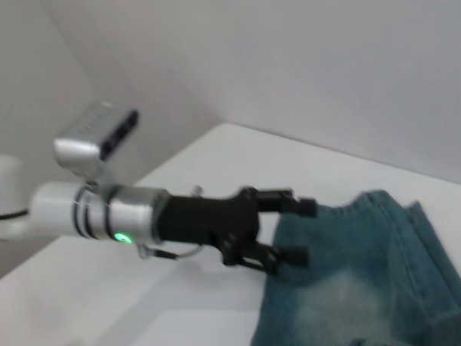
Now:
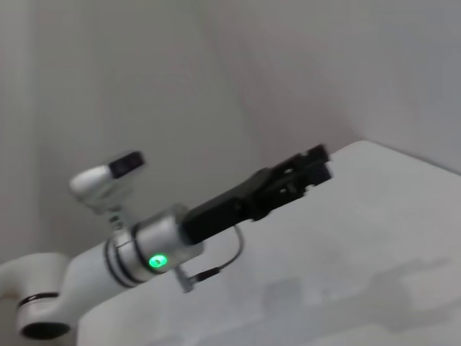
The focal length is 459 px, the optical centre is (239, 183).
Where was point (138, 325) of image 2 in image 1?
[40, 308]
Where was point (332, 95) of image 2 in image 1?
[192, 85]
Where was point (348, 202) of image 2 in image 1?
[216, 174]
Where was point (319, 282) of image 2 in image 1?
hidden
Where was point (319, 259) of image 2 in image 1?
hidden
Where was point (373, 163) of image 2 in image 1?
[233, 140]
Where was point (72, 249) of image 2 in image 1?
out of view
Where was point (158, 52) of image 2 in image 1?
[18, 56]
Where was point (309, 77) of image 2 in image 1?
[171, 71]
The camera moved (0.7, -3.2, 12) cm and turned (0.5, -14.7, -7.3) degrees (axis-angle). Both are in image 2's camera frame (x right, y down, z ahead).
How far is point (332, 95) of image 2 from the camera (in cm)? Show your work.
In image 1: (192, 85)
Lens distortion: small
Corrected for the turn = (192, 85) rotated by (-0.5, 14.7, 7.3) degrees = (323, 91)
Parallax in x = 323 - 332 = -9 px, too small to triangulate
Estimated depth: about 90.2 cm
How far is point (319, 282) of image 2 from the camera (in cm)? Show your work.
In image 1: hidden, so can't triangulate
Estimated depth: about 60.7 cm
